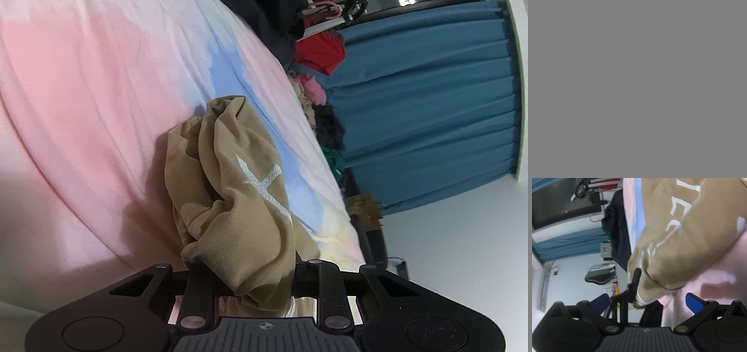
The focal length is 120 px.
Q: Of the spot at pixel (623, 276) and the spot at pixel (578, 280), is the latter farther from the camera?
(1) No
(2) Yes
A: 2
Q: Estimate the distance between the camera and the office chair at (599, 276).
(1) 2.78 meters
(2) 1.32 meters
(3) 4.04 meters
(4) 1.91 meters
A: 4
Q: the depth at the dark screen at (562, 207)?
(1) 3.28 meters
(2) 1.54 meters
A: 2
